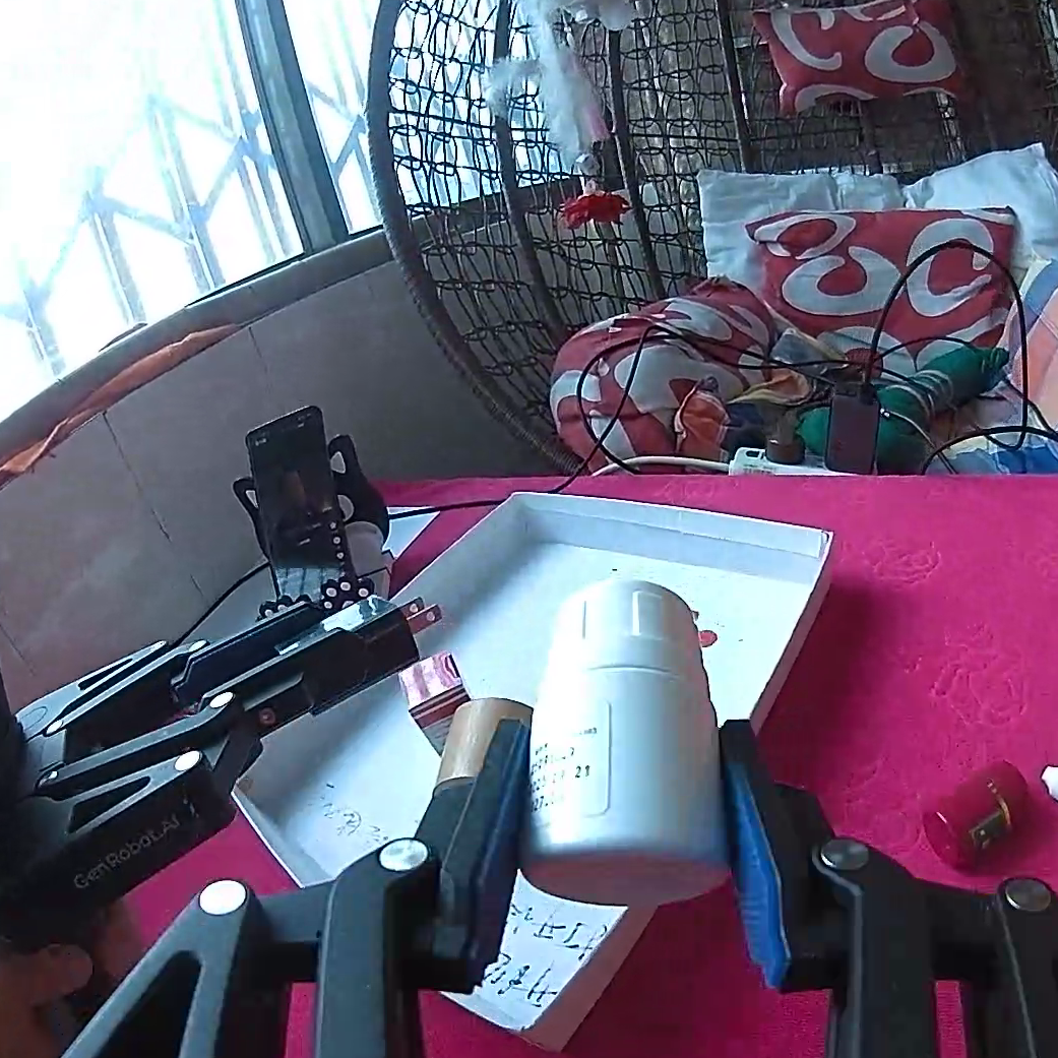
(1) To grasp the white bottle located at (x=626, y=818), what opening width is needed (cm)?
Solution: 3.3 cm
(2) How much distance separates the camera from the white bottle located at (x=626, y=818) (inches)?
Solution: 3.6 in
